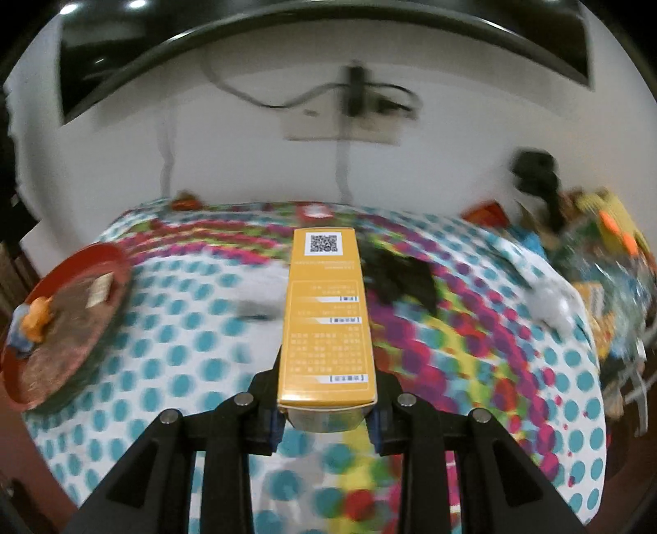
Input: the depth at the spot at <399, 203>? Roughly is fine. Answer in a sentence.
Output: Its depth is about 40 cm.
Input: depth from camera for the spot at <170, 232>
Roughly is fine. Answer in a sentence.
Output: That's 38 cm.
Input: Does the camera see the spot at <295, 358> from a shorter distance than the spot at <140, 282>? True or false?
Output: True
Input: How much distance lies between the spot at <295, 358> and the spot at <435, 221>, point to point? Roughly is fine. Tell me briefly.
Output: roughly 38 cm
Input: What's the z-distance of the spot at <435, 221> from the camera? Roughly is fine. Tell me briefly.
Output: 38 cm, roughly.
